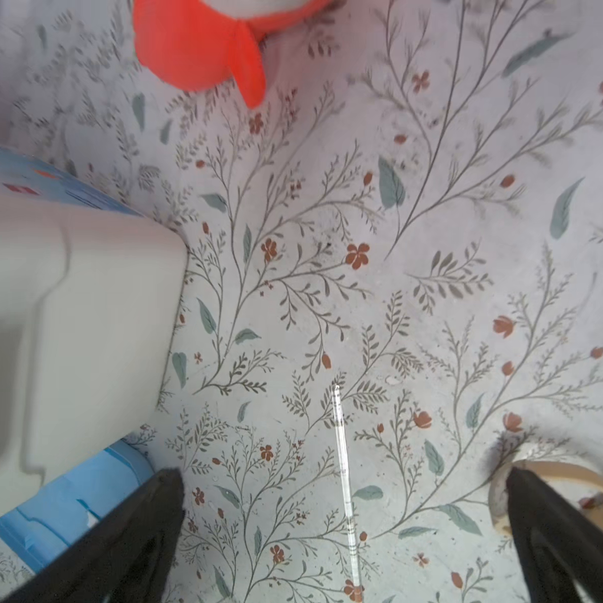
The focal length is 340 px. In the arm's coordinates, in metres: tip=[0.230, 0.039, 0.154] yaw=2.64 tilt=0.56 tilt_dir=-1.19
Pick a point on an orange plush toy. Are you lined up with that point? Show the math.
Orange plush toy: at (196, 39)
Where the gripper would land: (441, 350)
Offset right in the picture ~ -0.144 m
Offset up in the picture ~ 0.186 m
Picture right, in the arm's axes = (cos(yaw), sin(yaw)) = (cos(2.64), sin(2.64)) = (-0.877, 0.481)
Picture up, in the arm's axes = (-sin(yaw), cos(yaw)) = (-0.481, -0.877)
Move = offset right * picture right + offset up * picture up = -0.144 * (-0.877, 0.481) + 0.186 * (-0.481, -0.877) = (0.037, -0.232) m
Goal = tip + move = (0.230, 0.039) + (0.037, -0.232) = (0.267, -0.193) m
Distance to move = sqrt(0.037**2 + (-0.232)**2) = 0.235 m
Lined up (within 0.02 m)? 0.235 >= 0.02, so no
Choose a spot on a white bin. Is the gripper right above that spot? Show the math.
White bin: at (21, 289)
Where the gripper would land: (441, 350)
Offset right in the picture ~ -0.207 m
Offset up in the picture ~ 0.043 m
Picture right, in the arm's axes = (cos(yaw), sin(yaw)) = (cos(2.64), sin(2.64)) = (-0.877, 0.481)
Picture up, in the arm's axes = (-sin(yaw), cos(yaw)) = (-0.481, -0.877)
Move = offset right * picture right + offset up * picture up = -0.207 * (-0.877, 0.481) + 0.043 * (-0.481, -0.877) = (0.161, -0.137) m
Goal = tip + move = (0.230, 0.039) + (0.161, -0.137) = (0.391, -0.098) m
Distance to move = sqrt(0.161**2 + (-0.137)**2) = 0.211 m
Lined up (within 0.02 m)? 0.211 >= 0.02, so no
